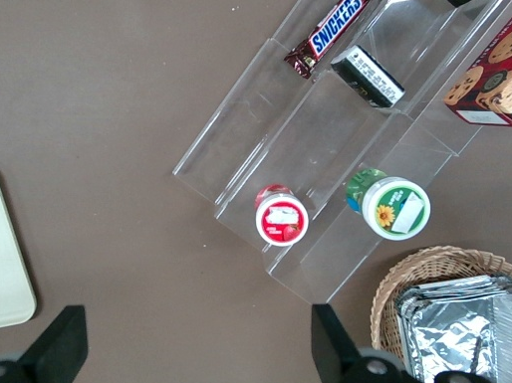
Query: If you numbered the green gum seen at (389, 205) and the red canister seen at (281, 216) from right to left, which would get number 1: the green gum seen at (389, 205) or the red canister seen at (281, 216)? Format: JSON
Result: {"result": "the green gum"}
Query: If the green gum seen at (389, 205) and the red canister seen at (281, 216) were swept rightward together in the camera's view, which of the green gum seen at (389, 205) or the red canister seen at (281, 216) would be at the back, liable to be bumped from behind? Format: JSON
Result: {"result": "the red canister"}
